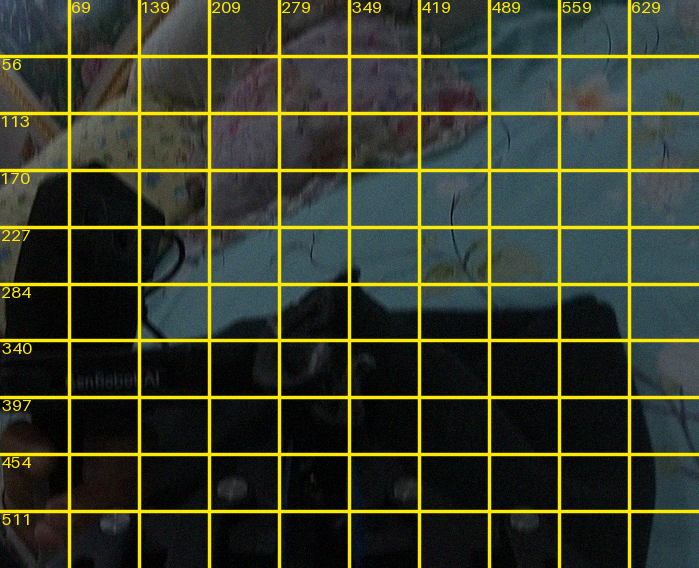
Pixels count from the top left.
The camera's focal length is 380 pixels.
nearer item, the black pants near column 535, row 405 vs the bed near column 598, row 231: The black pants.
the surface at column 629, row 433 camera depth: 4.1 inches.
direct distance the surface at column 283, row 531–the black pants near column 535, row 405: 4.3 inches.
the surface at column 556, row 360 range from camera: 5.5 inches.
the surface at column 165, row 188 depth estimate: 22.6 inches.
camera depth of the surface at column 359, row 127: 16.5 inches.
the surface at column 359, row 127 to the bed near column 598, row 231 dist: 11.7 inches.
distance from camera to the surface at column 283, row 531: 2.5 inches.
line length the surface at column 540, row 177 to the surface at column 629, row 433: 8.4 inches.
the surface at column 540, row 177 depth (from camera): 10.3 inches.
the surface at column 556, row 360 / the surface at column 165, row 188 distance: 24.2 inches.
